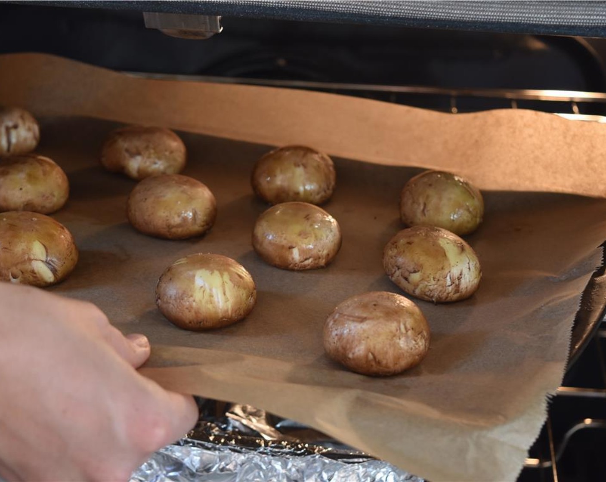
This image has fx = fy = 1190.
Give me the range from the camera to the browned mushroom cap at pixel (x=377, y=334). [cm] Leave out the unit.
53.8
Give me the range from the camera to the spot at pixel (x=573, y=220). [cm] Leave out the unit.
65.0
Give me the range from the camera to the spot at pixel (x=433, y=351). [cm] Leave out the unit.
55.9
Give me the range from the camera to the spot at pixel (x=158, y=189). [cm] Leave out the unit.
67.0
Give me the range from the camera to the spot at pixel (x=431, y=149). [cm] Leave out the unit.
73.5
